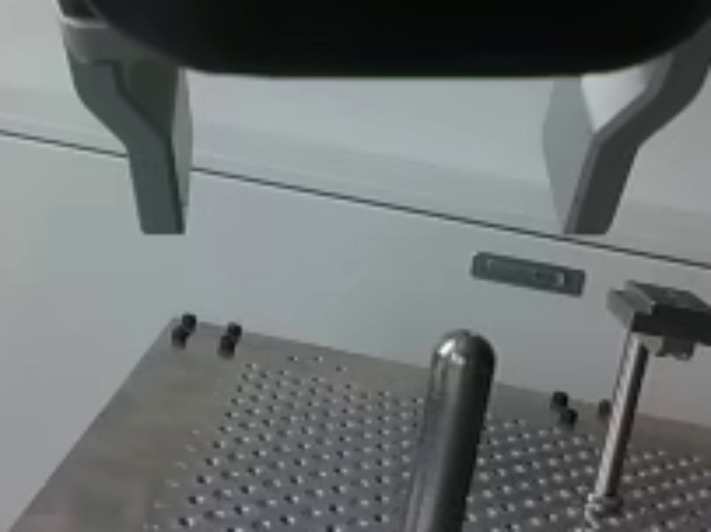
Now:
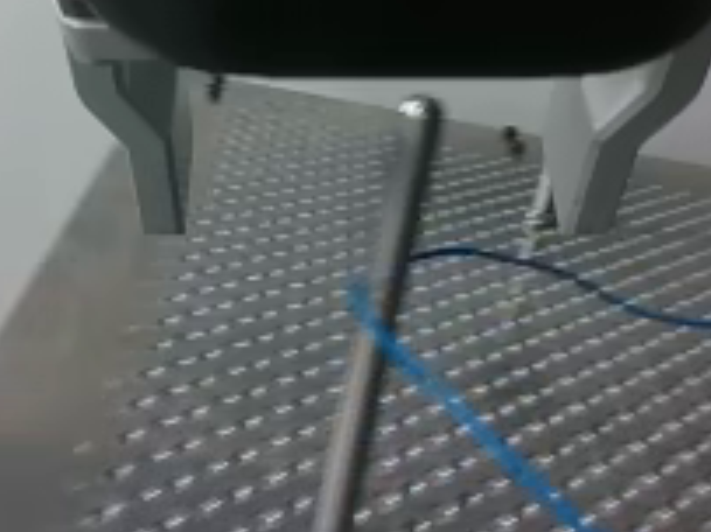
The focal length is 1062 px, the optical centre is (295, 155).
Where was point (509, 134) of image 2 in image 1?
[560, 401]
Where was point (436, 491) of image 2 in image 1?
out of view
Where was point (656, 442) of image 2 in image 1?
out of view
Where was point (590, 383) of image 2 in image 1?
out of view
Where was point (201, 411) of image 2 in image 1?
out of view
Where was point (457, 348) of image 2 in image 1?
out of view
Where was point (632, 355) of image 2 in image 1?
out of view
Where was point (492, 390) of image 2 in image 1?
out of view
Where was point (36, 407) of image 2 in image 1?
out of view
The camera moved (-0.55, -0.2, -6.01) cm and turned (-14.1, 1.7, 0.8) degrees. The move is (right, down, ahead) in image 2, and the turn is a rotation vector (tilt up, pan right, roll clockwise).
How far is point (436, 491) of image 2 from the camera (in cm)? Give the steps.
Same point in image 1: out of view, so can't triangulate
Depth by eye ~ 37.2 cm
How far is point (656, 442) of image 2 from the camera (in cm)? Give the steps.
Same point in image 1: out of view, so can't triangulate
Depth by eye ~ 42.7 cm
